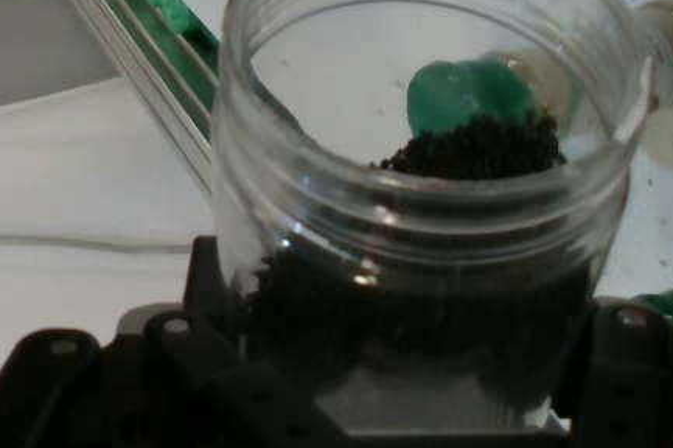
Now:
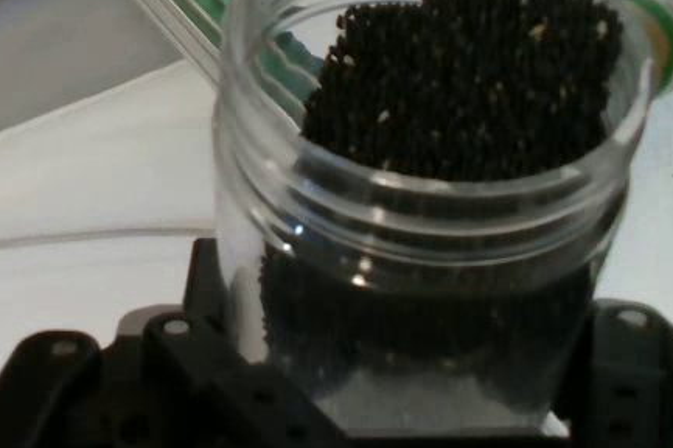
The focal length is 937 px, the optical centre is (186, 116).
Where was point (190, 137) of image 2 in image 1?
[115, 154]
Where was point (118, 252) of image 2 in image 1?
[27, 260]
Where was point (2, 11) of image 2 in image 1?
out of view
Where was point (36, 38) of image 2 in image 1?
out of view
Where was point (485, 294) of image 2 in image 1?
moved
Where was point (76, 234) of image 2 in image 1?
out of view
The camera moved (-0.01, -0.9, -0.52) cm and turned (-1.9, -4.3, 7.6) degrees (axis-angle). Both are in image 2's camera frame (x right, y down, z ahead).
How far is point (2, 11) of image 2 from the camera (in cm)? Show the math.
Match in image 1: out of view, so can't triangulate
Estimated depth ≈ 109.3 cm
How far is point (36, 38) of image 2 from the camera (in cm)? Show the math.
Match in image 1: out of view, so can't triangulate
Estimated depth ≈ 104.9 cm
